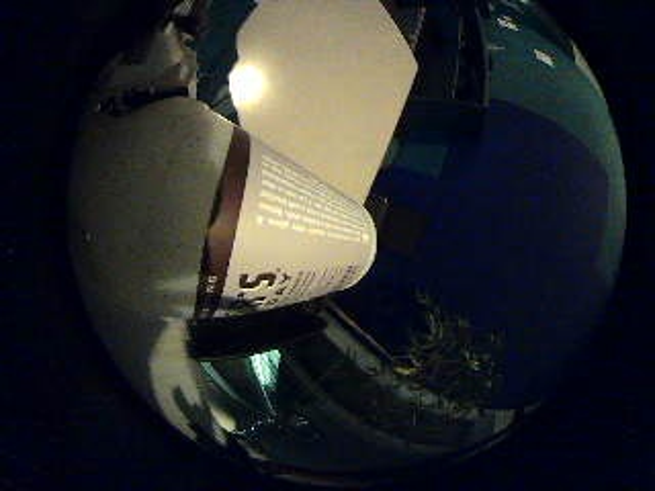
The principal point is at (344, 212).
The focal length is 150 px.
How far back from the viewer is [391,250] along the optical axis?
1.45m

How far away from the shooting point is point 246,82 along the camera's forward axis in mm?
174

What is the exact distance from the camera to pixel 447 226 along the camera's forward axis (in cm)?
110.3

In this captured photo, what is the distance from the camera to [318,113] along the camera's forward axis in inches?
11.27

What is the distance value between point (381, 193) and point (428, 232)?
613 millimetres

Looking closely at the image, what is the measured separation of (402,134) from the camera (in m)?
1.38

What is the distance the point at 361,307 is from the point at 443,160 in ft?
6.03

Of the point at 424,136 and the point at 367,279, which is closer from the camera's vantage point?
the point at 424,136

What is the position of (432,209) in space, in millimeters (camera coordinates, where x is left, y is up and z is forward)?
(-722, -43, 1199)

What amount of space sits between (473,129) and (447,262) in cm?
103.9

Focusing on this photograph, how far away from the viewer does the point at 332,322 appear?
2134mm

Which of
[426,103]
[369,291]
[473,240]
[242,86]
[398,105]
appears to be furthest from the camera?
[369,291]

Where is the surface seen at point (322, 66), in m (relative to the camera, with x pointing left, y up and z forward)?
(0.051, 0.283, 0.245)

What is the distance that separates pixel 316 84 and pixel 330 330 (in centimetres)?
284.4

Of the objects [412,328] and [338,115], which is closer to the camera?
[338,115]

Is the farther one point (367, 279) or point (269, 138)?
point (367, 279)

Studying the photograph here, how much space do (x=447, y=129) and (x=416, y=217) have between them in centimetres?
78.0

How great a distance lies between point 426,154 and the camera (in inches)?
48.98

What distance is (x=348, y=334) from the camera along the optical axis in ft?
6.21

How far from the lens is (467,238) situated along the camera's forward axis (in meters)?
0.97

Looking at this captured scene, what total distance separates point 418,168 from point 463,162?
1.305 ft

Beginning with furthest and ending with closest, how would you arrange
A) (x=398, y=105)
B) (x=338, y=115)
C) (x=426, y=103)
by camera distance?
(x=426, y=103) → (x=398, y=105) → (x=338, y=115)

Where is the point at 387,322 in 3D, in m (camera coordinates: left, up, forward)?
(-0.445, -1.290, 1.396)
